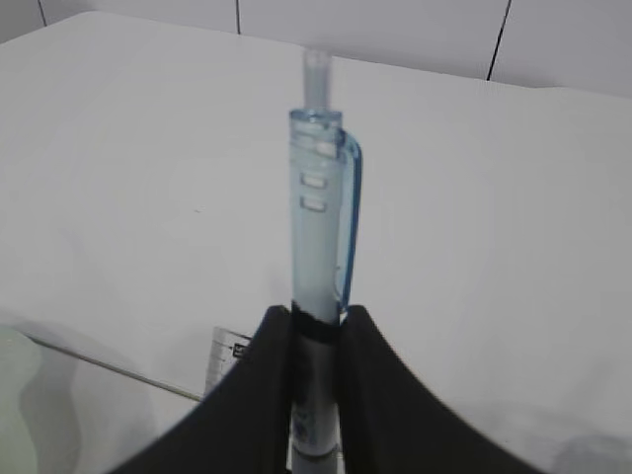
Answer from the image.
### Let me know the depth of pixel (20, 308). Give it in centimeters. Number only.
34.4

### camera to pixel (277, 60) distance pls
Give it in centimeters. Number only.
72.1

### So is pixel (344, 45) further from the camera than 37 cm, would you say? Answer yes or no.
yes

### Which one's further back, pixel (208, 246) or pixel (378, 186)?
pixel (378, 186)

